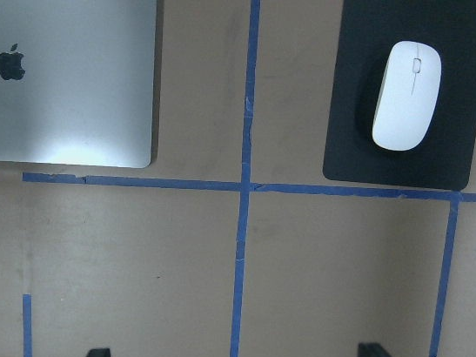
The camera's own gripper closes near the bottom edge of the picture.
(1) Which way and how far, on each of its three axes, should the hand travel to reach the white mouse? No need to be exact.
Solution: The white mouse is 0.20 metres right, 0.14 metres up and 0.28 metres forward.
(2) What's the distance between the gripper's fingertips and the silver-grey notebook? No need to be exact.
Solution: roughly 0.39 metres
